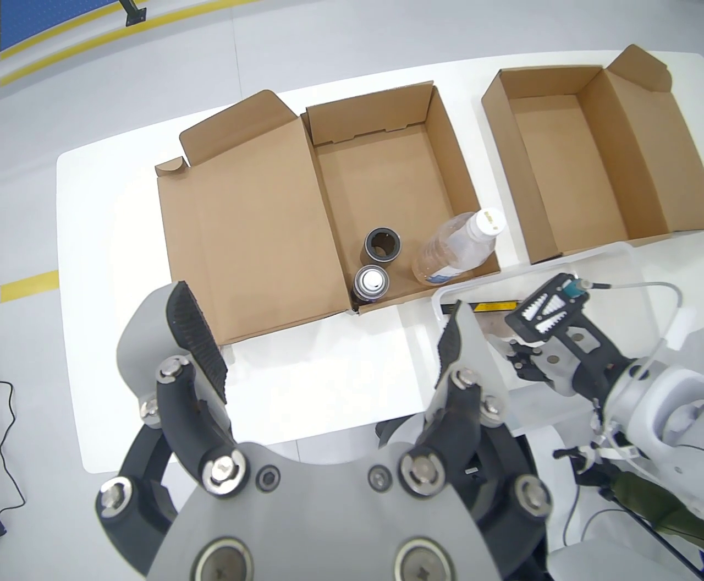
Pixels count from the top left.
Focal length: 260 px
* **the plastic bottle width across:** 2.5 in
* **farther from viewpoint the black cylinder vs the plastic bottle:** The black cylinder
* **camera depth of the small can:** 12.8 in
